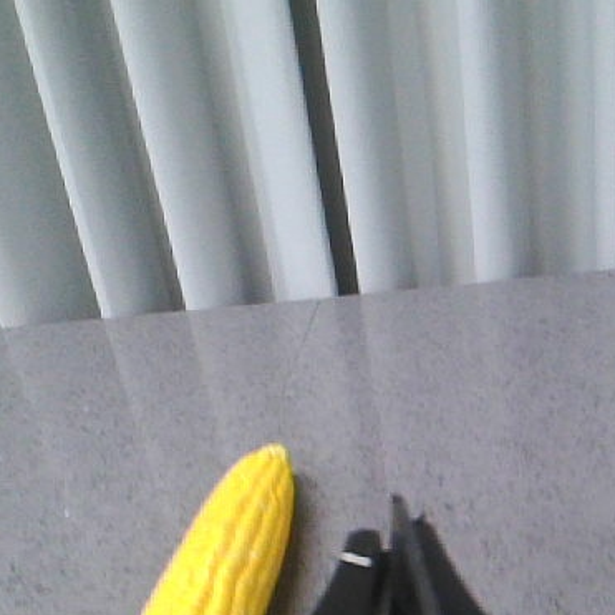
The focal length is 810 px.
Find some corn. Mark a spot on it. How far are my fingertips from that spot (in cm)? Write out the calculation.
Where the fingertips would meet: pixel (400, 589), depth ≈ 11.7 cm
Corn: pixel (217, 577), depth ≈ 34.5 cm
Ahead = object depth - fingertip depth = 34.5 - 11.7 = 22.8 cm
Right of the fingertips ≈ -7.1 cm
Down from the fingertips ≈ 5.8 cm
Distance = √(ahead² + right² + down²) = √(22.8² + (-7.1)² + 5.8²) = 24.6 cm
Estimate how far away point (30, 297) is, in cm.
82.4
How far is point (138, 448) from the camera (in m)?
0.561
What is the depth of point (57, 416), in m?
0.622
